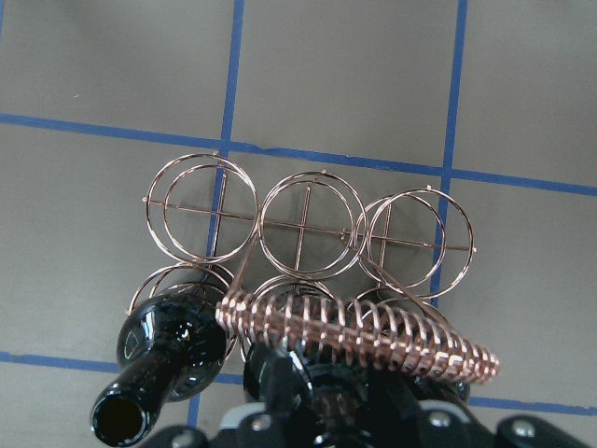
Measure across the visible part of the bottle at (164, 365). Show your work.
True size ≈ 6.5 cm
Edges: (117, 348), (210, 382)
Apparent size = √((210 - 117)² + (382 - 348)²) = 99 px
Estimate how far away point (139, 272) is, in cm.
44.1
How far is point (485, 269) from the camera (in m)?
0.461
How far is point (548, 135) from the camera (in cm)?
46.6
